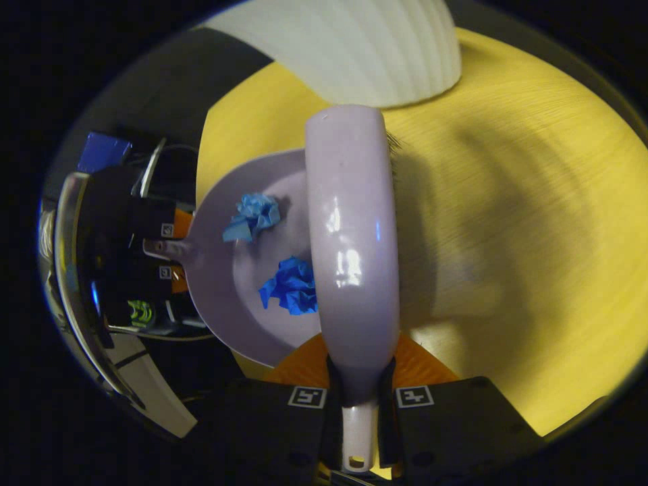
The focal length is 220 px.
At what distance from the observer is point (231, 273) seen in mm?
276

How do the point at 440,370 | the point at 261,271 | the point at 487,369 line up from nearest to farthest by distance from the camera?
1. the point at 440,370
2. the point at 487,369
3. the point at 261,271

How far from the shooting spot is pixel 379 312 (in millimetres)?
85

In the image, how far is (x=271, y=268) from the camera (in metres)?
0.244

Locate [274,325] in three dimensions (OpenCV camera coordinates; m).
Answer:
(-0.061, 0.109, 0.235)

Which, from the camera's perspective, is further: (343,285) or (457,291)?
(457,291)

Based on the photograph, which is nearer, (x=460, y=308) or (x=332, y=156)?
(x=332, y=156)

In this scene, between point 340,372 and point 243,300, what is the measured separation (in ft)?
0.678

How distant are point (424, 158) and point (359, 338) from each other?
0.177 m

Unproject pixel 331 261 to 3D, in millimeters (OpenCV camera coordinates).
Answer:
(3, 9, 88)

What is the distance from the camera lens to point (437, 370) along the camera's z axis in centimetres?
7.7

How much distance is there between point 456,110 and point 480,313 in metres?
0.227

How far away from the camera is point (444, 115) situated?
0.528 ft

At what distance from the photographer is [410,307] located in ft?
0.528

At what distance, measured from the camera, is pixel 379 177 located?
0.275 ft

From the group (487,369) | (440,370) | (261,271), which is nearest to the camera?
(440,370)

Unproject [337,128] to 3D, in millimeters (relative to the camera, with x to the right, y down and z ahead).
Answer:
(4, -57, 83)

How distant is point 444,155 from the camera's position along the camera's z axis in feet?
0.525

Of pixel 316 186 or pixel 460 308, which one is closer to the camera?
pixel 316 186

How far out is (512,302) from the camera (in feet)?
0.380

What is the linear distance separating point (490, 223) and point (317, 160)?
0.474 ft

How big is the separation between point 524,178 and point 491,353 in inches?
6.92
